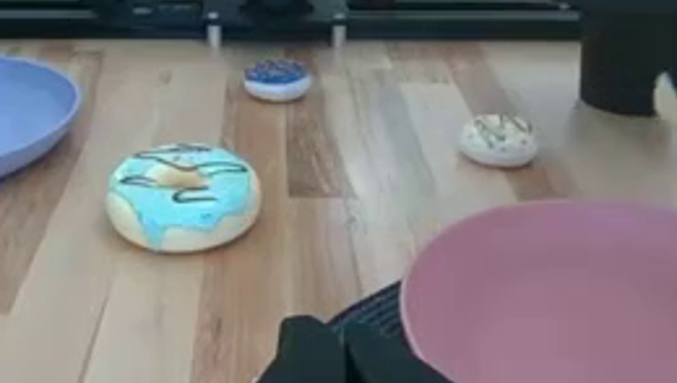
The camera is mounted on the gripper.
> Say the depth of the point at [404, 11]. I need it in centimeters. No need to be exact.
76 cm
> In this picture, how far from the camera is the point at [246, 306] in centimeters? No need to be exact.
38 cm
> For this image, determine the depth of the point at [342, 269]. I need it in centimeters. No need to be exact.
42 cm
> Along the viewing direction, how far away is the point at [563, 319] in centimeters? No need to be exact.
37 cm
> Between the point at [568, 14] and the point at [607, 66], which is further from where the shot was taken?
the point at [568, 14]
